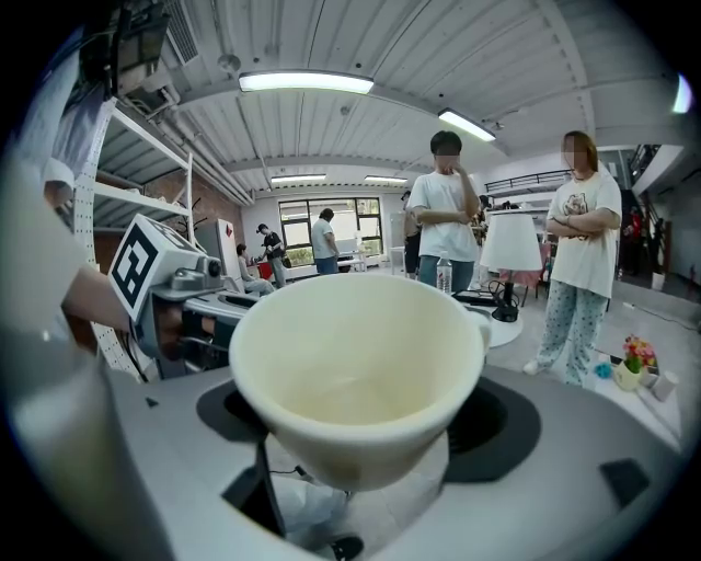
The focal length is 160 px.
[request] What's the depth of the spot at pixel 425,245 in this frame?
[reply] 0.97m.
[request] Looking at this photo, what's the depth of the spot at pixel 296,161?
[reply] 2.84m.
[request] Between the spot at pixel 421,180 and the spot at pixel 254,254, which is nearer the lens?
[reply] The spot at pixel 421,180.
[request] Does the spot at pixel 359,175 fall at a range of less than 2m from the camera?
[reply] No.
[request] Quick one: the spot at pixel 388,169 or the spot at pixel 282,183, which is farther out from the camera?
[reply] The spot at pixel 282,183.
